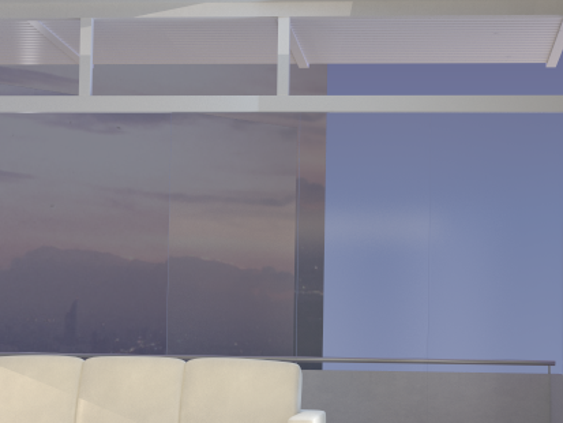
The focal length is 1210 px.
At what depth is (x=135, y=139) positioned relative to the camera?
1524 centimetres

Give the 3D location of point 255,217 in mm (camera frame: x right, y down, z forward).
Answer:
(-194, 50, 9264)

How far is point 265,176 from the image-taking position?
9293 mm

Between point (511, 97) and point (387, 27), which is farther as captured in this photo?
point (387, 27)

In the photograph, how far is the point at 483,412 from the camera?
29.1 feet

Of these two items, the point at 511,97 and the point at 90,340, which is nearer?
the point at 511,97

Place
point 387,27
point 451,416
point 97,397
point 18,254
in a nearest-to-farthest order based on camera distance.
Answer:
point 97,397 → point 451,416 → point 387,27 → point 18,254

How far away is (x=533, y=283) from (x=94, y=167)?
735 centimetres

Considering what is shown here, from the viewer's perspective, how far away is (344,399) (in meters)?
9.00

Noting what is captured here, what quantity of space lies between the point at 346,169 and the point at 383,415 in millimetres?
1877

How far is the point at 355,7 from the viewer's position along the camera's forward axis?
9334 mm

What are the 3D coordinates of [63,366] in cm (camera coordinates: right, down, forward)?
(-121, 86, 675)

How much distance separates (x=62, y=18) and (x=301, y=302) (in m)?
2.89

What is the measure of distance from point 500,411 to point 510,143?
2.01m

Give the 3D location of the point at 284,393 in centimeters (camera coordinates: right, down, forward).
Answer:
(1, 99, 652)

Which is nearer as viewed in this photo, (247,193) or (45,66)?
(247,193)

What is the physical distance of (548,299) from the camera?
8.90m

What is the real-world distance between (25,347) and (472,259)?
693cm

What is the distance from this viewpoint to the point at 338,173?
923 centimetres

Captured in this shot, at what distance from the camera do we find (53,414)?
21.7 ft

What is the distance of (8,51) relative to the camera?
10.8 m

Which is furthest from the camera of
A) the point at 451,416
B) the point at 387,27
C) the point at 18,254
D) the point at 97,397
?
the point at 18,254

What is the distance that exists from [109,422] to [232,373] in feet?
2.34
